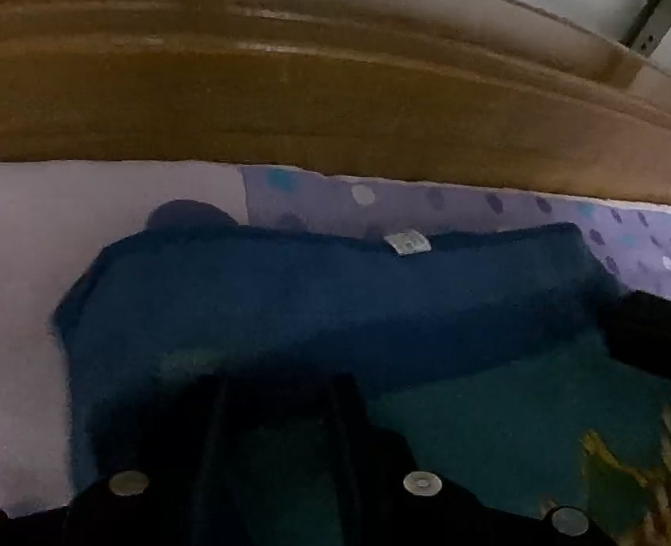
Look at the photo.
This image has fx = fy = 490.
Depth to pixel (432, 198), please.
1: 112.6 cm
2: 24.0 cm
3: 52.0 cm
4: 243.9 cm
-> 2: 24.0 cm
what depth is pixel (9, 315) at
1: 14.3 cm
2: 9.9 cm
3: 20.8 cm
-> 1: 14.3 cm
What's the as-the-crow-flies distance from pixel (141, 204) to pixel (9, 315)?
1: 6.6 cm
2: 3.5 cm
-> 1: 6.6 cm
between pixel (115, 380) and pixel (644, 180) which is further from camera
1: pixel (644, 180)
2: pixel (115, 380)
-> 1: pixel (644, 180)
Camera distance of pixel (288, 218)?
1: 20.0 cm
2: 62.6 cm
3: 35.4 cm
-> 1: 20.0 cm
Report the depth value at pixel (541, 339).
1: 9.8 cm
2: 31.1 cm
3: 17.4 cm
-> 3: 17.4 cm
What's the distance from my viewpoint to pixel (141, 204)?
1: 45.1 cm
2: 28.4 cm
3: 17.9 cm
-> 3: 17.9 cm
